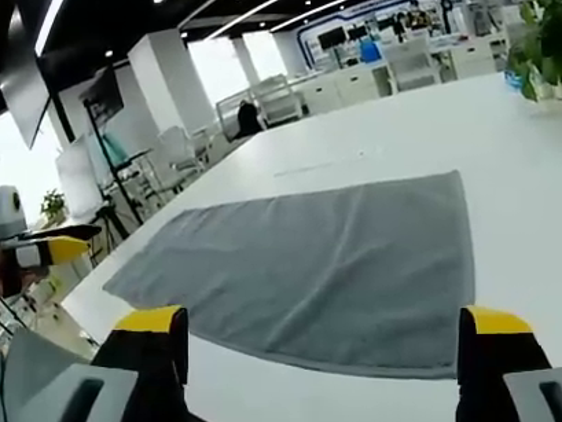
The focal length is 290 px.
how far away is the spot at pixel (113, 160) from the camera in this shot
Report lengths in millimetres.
1920 millimetres.

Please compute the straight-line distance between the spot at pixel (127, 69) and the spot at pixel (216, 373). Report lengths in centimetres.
Approximately 591 centimetres.

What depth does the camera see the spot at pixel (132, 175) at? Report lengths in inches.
95 inches, roughly.

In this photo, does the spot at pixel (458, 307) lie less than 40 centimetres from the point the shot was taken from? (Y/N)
Y

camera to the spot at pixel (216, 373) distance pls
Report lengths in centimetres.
28 centimetres or so.

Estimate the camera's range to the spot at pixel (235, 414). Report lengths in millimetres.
That's 228 millimetres.

